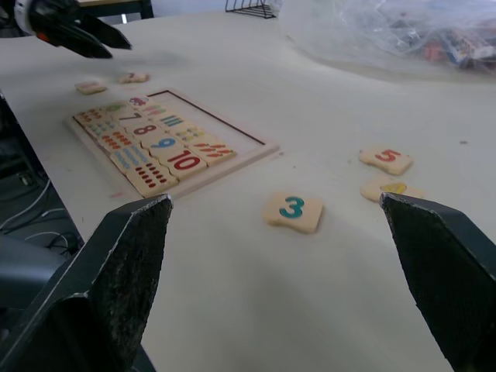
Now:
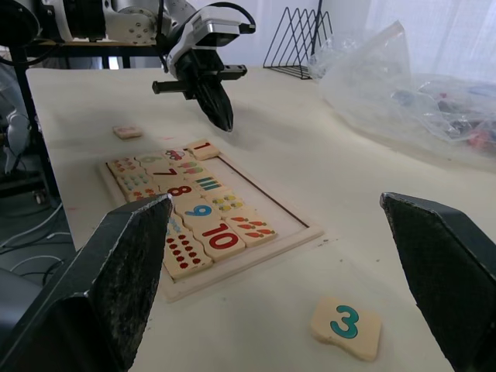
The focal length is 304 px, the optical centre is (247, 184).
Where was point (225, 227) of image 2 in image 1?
[188, 152]
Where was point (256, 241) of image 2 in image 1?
[216, 160]
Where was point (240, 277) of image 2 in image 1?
[203, 188]
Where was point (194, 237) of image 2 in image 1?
[160, 163]
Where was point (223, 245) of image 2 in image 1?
[187, 166]
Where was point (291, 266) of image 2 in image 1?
[248, 176]
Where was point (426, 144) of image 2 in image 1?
[381, 62]
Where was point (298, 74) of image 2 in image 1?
[262, 13]
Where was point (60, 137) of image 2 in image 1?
[25, 100]
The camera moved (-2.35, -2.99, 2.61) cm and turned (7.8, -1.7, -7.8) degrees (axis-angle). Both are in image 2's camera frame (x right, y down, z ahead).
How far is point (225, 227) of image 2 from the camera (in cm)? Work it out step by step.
In image 1: (188, 152)
Lens distortion: small
With the camera's turn undone = (188, 152) rotated by (-7.8, 1.7, 7.8) degrees = (200, 186)
Shift in y = 186 - 227 = -41 px
Pixels from centre = 186 - 184 = 2 px
Depth = (focal length × move down - pixels from centre × move ahead) / shift = (304 × (-2.99) - 2 × 2.61) / (-41) = (-908.96 - 5.22) / (-41) = -914.18 / (-41) = 22.3 cm
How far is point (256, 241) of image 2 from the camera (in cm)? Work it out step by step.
In image 1: (216, 160)
Lens distortion: small
With the camera's turn undone = (216, 160) rotated by (-7.8, 1.7, 7.8) degrees = (226, 198)
Shift in y = 198 - 241 = -43 px
Pixels from centre = 198 - 184 = 14 px
Depth = (focal length × move down - pixels from centre × move ahead) / shift = (304 × (-2.99) - 14 × 2.61) / (-43) = (-908.96 - 36.54) / (-43) = -945.5 / (-43) = 22.0 cm
